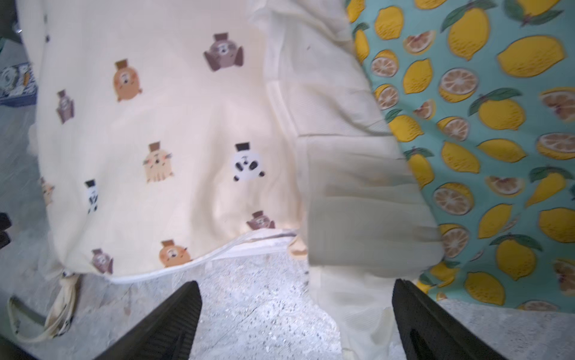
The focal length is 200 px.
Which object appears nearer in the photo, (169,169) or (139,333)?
(139,333)

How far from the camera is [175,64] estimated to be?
0.160 m

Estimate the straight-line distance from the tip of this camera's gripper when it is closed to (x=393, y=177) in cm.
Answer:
10.6

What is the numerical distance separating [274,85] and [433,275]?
6.70 inches

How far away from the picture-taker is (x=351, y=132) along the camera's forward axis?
0.499 feet

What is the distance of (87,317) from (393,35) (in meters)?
0.446

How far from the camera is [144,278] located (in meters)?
0.193

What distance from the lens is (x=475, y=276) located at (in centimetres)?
13.8

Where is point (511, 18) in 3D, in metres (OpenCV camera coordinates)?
(0.132, -0.089, 0.119)

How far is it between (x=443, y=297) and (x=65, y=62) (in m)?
0.358

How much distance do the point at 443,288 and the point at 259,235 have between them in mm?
151

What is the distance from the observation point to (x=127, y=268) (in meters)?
0.189

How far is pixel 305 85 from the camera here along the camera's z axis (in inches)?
5.88

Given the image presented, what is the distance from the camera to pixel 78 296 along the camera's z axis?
0.267 metres

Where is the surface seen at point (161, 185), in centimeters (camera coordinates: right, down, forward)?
(-10.9, 0.5, 17.1)

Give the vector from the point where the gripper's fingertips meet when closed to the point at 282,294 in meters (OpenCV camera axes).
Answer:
(-0.008, 0.066, 0.122)

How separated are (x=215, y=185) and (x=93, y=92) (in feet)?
0.415

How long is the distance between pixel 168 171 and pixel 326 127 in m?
0.134

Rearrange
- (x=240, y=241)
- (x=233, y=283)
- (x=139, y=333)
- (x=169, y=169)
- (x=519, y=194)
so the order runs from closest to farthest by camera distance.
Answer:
(x=139, y=333)
(x=519, y=194)
(x=169, y=169)
(x=240, y=241)
(x=233, y=283)

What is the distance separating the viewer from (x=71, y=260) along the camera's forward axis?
8.11 inches

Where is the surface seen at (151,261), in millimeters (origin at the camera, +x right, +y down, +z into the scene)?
(-126, 71, 185)

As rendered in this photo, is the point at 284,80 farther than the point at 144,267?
No

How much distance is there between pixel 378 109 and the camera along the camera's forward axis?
6.15 inches

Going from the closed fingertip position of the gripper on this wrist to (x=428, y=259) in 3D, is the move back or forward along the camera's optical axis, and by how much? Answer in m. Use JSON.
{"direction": "forward", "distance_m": 0.041}

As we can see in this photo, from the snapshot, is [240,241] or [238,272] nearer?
[240,241]

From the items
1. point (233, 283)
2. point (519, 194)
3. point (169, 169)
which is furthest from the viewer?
point (233, 283)

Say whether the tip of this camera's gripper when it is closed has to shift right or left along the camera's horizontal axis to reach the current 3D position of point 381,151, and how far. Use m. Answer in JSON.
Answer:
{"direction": "right", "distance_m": 0.068}
